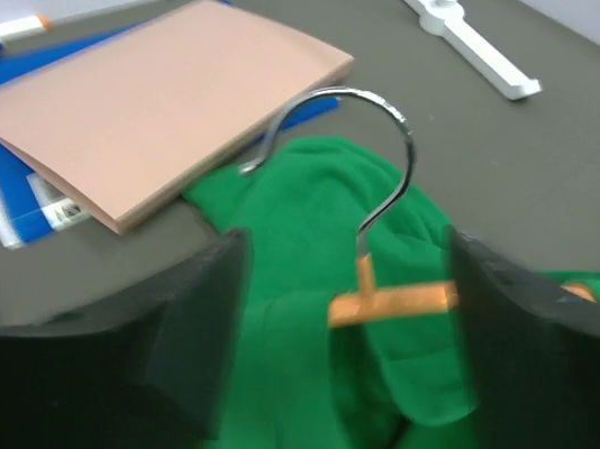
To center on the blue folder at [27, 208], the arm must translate left.
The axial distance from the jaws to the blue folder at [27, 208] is 0.120 metres.
